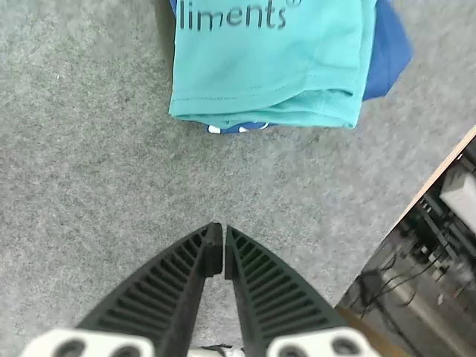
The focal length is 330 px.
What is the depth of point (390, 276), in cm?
113.8
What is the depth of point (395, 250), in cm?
114.0
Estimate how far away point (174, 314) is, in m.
0.087
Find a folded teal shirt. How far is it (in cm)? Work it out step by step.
Pixel: (274, 67)
Opposite edges: (174, 64), (368, 64)
Apparent span = 368 - 174 = 194 px
Real span: about 13.3 cm
Distance = focal length * real span / apparent span = 330 * 13.3 / 194 = 22.6 cm
